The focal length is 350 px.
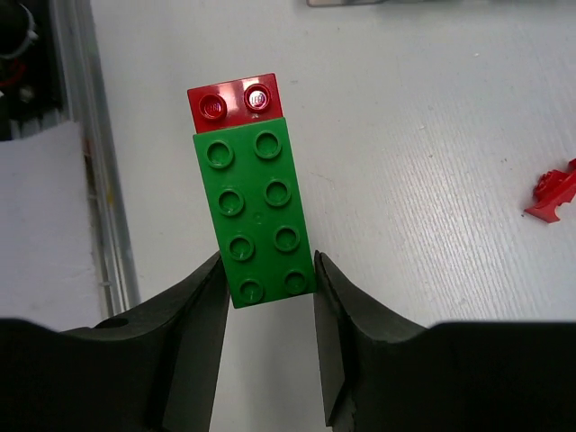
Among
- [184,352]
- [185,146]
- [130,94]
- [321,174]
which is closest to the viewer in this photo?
[184,352]

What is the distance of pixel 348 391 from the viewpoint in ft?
0.198

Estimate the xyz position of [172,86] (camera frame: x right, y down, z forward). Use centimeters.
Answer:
(-12.0, -13.9, 36.3)

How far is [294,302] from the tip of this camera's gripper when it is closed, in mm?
161

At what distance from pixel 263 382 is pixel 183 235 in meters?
0.152

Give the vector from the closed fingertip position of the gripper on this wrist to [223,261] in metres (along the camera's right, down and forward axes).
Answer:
(-0.016, -0.002, -0.025)

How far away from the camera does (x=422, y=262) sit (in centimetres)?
27.7

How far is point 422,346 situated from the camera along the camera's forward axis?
3.7 centimetres

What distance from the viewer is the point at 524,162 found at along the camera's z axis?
26.5 cm

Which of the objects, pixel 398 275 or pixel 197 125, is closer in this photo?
pixel 197 125

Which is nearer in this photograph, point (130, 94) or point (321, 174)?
point (321, 174)

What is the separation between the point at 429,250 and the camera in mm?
276

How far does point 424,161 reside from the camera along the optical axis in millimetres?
285

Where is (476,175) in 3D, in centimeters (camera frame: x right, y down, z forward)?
(14.7, -3.6, 27.3)

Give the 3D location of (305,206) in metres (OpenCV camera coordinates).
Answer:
(0.015, -0.013, 0.308)

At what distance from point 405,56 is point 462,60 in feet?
0.149

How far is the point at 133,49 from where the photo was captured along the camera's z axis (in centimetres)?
38.3

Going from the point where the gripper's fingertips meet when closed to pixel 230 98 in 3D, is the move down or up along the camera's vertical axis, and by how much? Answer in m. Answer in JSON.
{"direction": "up", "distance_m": 0.059}

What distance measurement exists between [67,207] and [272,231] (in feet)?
1.129

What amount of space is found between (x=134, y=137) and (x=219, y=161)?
294mm

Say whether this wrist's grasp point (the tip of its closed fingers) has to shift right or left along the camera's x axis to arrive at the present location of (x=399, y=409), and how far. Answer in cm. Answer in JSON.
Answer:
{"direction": "right", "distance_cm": 2.1}

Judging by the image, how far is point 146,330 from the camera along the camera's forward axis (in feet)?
0.229

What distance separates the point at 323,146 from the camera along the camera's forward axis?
1.019 feet

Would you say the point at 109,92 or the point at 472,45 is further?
the point at 109,92

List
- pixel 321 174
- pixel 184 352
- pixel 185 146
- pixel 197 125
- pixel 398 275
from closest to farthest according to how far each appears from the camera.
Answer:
pixel 184 352
pixel 197 125
pixel 398 275
pixel 321 174
pixel 185 146

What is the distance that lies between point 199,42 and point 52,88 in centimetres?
18.3

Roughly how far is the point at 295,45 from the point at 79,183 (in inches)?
10.49
